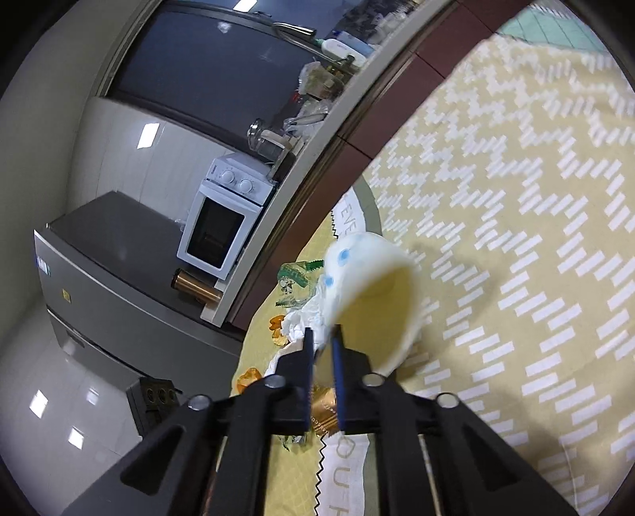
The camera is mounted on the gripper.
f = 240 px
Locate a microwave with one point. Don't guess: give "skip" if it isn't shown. <222, 226>
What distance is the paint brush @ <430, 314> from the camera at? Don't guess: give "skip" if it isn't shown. skip
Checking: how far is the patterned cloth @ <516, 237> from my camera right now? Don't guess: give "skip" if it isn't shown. That's 95 millimetres.
